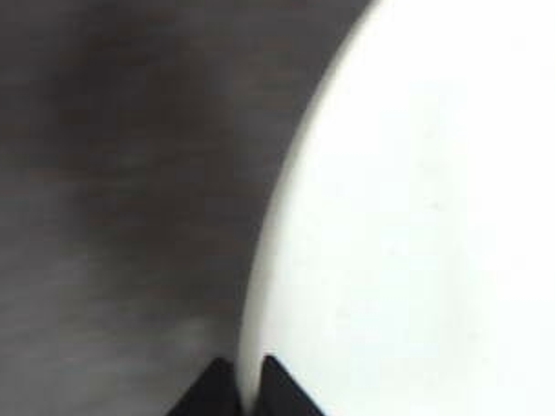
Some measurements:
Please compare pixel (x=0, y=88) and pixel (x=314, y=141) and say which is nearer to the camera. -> Comparing pixel (x=0, y=88) and pixel (x=314, y=141), the smaller distance from the camera belongs to pixel (x=314, y=141).
